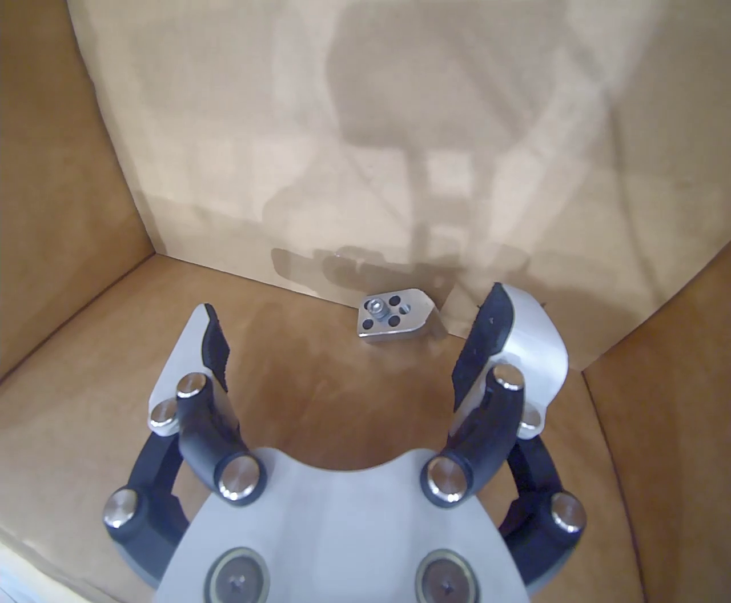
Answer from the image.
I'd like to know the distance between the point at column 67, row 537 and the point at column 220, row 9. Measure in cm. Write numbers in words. Nineteen centimetres.
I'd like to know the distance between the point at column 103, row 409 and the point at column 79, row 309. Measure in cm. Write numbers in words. Seven centimetres.
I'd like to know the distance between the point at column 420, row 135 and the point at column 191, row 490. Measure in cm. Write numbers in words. Sixteen centimetres.
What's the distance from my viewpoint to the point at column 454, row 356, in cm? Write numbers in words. Sixteen centimetres.
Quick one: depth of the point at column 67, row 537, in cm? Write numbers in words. Eight centimetres.
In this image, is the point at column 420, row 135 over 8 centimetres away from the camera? Yes.
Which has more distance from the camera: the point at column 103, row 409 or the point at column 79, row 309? The point at column 79, row 309.
